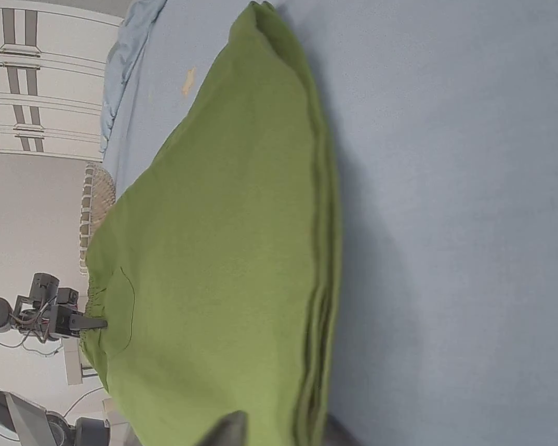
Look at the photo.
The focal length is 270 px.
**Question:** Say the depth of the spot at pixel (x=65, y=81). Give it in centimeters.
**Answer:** 128.3 cm

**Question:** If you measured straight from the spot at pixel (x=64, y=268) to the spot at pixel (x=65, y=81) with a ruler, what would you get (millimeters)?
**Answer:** 2300 mm

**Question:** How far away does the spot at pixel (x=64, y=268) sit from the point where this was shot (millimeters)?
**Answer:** 2623 mm

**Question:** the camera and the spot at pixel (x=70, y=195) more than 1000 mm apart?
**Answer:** yes

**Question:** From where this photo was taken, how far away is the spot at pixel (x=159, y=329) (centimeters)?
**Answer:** 20.2 cm

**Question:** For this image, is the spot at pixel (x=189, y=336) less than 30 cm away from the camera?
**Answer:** yes

